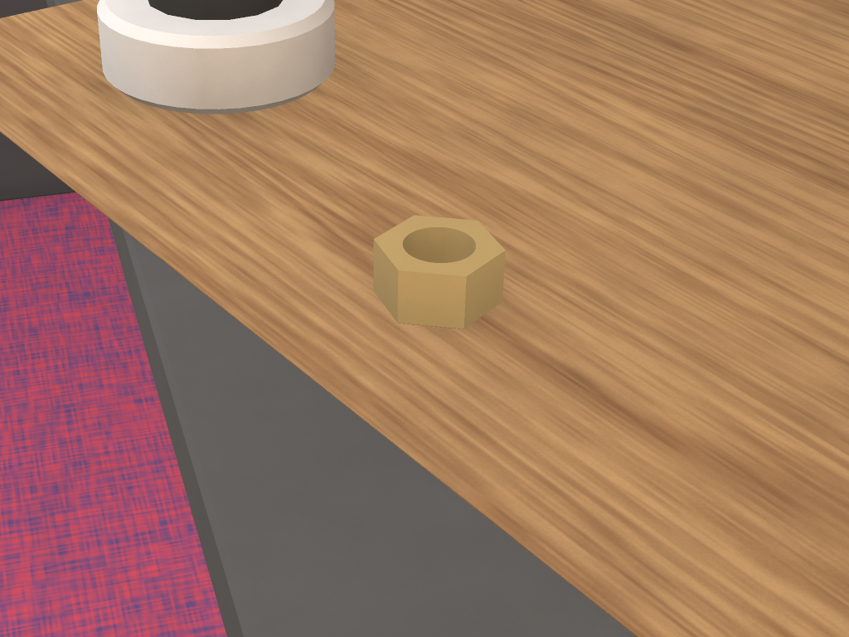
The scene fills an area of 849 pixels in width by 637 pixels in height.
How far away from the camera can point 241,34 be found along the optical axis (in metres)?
0.610

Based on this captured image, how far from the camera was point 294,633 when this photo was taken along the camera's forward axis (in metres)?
0.366

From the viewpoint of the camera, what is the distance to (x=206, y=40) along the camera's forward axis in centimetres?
60.7

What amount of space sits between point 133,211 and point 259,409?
0.448 feet

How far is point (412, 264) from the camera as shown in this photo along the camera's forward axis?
18.95 inches

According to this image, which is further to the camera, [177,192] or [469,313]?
[177,192]

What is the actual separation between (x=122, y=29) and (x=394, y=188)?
0.143 meters

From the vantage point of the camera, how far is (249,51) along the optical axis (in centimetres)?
61.0

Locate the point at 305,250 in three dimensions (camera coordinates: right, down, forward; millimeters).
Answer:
(-43, -24, 528)

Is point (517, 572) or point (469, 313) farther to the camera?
point (469, 313)

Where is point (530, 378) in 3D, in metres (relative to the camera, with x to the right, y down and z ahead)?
(0.033, 0.019, 0.463)

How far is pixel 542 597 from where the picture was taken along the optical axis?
14.94 inches

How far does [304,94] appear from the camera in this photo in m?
0.640

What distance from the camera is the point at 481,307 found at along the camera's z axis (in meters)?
0.491

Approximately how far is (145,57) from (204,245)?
0.408ft

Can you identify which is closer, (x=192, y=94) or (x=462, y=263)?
(x=462, y=263)

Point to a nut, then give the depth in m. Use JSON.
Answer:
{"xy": [439, 284], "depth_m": 0.478}

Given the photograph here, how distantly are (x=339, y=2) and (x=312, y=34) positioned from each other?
0.122 meters
